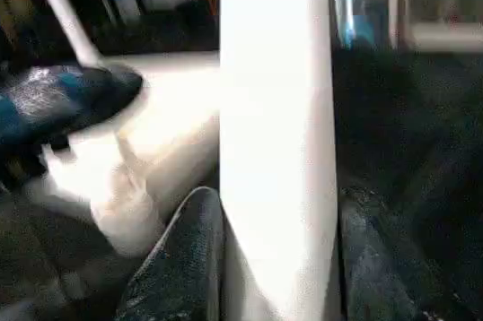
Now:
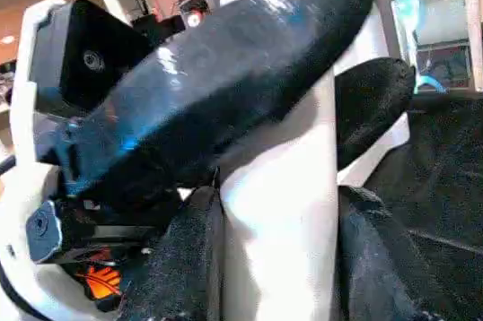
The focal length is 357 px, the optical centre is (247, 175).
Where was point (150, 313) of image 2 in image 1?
on the gripper
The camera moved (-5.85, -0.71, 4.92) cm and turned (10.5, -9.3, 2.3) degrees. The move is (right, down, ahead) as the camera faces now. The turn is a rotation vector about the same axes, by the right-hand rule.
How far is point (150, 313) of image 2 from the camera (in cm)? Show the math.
Same point in image 1: it moves with the camera, so can't triangulate
Depth ≈ 6.2 cm
